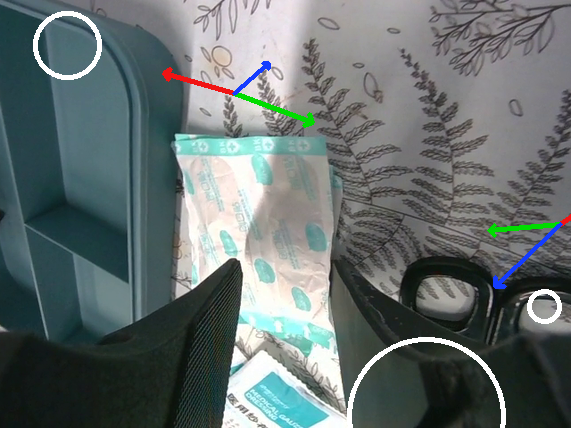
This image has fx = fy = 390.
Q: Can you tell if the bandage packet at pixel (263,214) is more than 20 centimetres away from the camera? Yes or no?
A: no
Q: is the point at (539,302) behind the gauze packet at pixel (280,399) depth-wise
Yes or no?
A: no
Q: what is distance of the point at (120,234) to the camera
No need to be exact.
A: 20 centimetres
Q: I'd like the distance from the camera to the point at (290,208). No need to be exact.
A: 14 centimetres
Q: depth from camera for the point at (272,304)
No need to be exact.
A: 17 centimetres
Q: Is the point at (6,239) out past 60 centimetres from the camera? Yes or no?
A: no
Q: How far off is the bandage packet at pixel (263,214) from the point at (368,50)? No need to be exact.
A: 7 centimetres
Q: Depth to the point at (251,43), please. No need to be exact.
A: 13 centimetres
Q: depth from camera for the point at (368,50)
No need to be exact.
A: 11 centimetres
